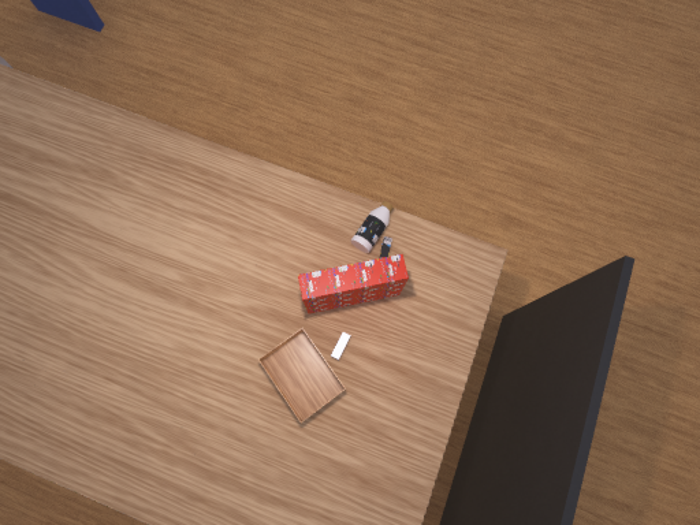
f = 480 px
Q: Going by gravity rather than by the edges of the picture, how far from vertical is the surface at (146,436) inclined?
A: 90 degrees
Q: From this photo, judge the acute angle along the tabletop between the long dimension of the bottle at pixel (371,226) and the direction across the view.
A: 57 degrees
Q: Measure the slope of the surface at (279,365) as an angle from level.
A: 0 degrees
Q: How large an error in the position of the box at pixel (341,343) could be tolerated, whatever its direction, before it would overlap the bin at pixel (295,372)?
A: 0.6 inches
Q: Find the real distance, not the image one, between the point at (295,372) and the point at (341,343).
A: 4.7 inches
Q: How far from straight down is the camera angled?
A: 16 degrees
